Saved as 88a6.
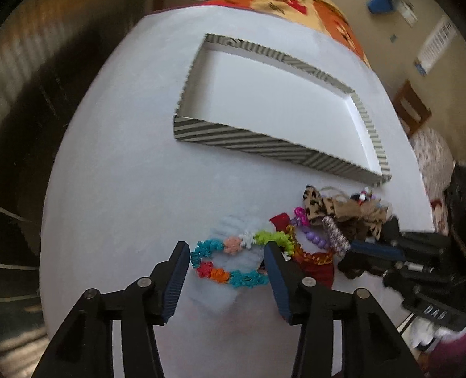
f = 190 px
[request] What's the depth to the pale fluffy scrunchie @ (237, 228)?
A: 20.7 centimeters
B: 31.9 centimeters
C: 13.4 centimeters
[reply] C: 13.4 centimeters
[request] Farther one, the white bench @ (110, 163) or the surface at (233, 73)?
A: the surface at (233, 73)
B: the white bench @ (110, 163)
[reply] A: the surface at (233, 73)
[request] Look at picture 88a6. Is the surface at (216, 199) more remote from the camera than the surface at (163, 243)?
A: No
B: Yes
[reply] B: Yes
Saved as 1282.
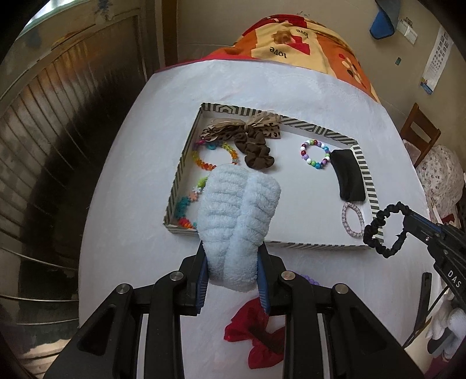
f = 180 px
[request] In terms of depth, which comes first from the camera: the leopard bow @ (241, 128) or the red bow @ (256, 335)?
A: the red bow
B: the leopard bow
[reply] A: the red bow
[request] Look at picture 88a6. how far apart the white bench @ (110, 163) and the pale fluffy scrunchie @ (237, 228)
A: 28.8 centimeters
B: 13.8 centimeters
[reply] B: 13.8 centimeters
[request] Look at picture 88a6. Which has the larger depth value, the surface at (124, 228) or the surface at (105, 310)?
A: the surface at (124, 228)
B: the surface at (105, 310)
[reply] A: the surface at (124, 228)
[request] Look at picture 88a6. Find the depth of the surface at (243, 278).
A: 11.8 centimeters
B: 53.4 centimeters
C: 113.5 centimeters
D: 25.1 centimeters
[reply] A: 11.8 centimeters
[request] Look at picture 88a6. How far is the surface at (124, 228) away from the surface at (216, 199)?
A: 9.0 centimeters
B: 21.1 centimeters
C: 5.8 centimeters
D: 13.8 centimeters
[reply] A: 9.0 centimeters
